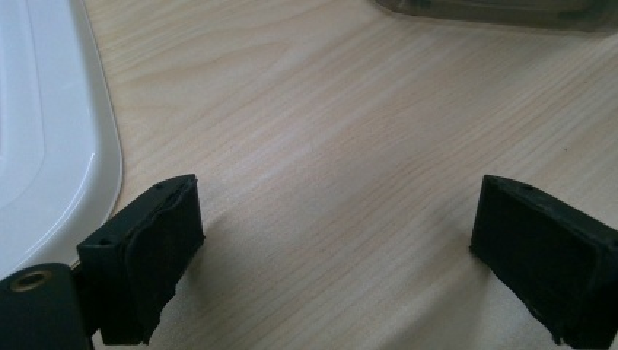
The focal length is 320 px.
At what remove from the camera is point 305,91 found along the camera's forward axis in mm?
133

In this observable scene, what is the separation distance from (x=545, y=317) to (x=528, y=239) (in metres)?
0.017

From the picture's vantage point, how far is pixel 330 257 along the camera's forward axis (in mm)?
103

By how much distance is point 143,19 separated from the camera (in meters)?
0.153

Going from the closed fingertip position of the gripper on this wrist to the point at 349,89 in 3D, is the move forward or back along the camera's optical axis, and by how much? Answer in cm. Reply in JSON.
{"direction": "forward", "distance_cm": 2.0}

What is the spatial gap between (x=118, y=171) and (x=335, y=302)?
0.292 ft

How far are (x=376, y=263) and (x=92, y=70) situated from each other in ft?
0.443

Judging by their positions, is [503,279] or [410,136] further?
[410,136]

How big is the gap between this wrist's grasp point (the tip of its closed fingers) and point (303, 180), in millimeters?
13

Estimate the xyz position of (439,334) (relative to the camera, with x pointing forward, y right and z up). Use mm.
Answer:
(92, 38, -47)

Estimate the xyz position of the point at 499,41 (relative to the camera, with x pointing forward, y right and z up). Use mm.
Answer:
(146, 88, 62)

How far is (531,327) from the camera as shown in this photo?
0.305 ft

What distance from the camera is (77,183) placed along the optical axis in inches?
3.95

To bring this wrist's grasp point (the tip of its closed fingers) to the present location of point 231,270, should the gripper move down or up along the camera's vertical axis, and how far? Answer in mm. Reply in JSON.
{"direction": "down", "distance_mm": 23}

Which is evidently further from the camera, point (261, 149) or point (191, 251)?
point (261, 149)

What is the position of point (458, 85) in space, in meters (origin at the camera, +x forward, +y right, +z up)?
(0.134, 0.063, 0.038)

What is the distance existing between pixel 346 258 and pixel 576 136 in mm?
103

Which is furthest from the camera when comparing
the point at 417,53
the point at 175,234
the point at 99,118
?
the point at 417,53

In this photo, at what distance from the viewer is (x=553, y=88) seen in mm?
133

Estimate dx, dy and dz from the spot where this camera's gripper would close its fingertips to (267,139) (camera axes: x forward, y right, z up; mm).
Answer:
(9, -26, 21)

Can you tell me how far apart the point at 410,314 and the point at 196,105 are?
110mm

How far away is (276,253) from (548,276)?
72 millimetres

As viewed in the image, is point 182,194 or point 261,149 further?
point 261,149

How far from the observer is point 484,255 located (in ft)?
0.295

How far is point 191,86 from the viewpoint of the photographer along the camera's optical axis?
0.440ft

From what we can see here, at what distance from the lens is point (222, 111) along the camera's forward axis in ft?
0.422

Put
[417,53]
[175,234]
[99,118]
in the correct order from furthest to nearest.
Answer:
[417,53]
[99,118]
[175,234]
